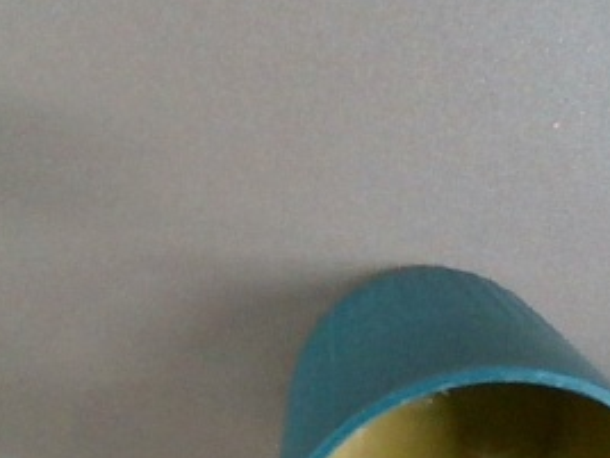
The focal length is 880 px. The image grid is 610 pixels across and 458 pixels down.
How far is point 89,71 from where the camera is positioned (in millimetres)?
227

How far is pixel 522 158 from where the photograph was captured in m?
0.228

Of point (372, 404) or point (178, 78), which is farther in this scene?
point (178, 78)

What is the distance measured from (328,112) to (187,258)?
53mm

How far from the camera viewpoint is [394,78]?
0.225 meters

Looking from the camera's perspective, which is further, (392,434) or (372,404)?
(392,434)

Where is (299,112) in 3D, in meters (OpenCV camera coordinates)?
(-0.001, -0.030, 0.227)

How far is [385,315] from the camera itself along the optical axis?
196 mm

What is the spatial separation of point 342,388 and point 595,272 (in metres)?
0.099

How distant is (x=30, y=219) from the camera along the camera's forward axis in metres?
0.234

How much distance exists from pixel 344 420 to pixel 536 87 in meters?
0.117

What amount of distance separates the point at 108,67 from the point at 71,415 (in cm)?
9.4

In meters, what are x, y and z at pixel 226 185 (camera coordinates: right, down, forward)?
(-0.020, -0.011, 0.231)

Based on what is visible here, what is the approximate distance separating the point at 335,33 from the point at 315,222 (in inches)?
1.91

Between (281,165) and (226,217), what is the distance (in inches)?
0.78

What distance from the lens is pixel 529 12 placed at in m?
0.222

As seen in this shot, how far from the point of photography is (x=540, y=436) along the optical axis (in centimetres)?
22.6

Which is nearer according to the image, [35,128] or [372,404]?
[372,404]

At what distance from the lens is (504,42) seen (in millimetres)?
223

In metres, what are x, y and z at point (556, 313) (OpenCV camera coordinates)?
(0.068, 0.023, 0.234)

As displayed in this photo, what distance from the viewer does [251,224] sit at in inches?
9.14
